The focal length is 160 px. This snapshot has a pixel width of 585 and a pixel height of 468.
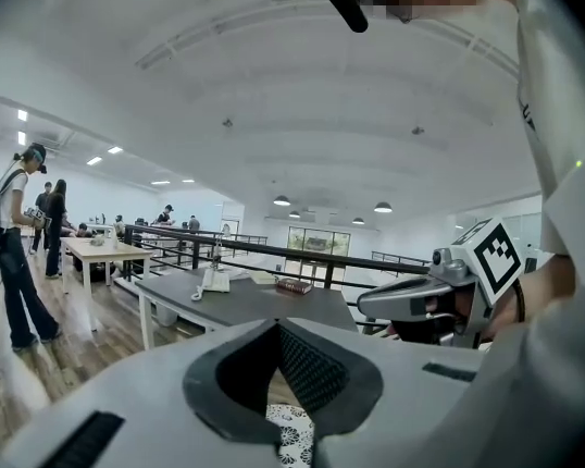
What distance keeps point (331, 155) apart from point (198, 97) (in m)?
3.383

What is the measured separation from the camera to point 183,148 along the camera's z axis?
266.2 centimetres

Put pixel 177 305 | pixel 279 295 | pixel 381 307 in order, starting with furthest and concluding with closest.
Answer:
pixel 279 295, pixel 177 305, pixel 381 307

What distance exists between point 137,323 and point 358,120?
475.8 centimetres

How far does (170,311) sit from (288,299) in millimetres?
1372

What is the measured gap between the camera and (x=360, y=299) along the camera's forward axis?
8.00 inches

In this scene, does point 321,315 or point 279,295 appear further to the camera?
point 279,295

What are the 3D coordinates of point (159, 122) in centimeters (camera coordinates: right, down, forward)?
(-220.3, -194.7, 194.4)

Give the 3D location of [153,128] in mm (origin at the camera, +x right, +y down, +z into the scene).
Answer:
(-2240, -1789, 1889)

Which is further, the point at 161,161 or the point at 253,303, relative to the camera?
the point at 161,161

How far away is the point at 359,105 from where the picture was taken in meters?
2.510

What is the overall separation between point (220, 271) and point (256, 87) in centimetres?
312.3

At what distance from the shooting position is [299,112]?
2895mm

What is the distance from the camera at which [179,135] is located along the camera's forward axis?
2.475 metres

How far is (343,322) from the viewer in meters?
0.743

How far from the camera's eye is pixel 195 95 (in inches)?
90.82

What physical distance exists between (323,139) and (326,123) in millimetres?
516

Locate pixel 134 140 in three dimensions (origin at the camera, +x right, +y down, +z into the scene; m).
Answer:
(-2.339, -1.453, 1.623)

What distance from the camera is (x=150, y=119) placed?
1760 mm

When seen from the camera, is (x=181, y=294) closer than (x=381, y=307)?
No

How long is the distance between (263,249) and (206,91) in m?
3.242

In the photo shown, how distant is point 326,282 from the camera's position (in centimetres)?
142.2

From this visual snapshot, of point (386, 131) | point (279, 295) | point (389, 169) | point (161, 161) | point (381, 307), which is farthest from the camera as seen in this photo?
point (389, 169)
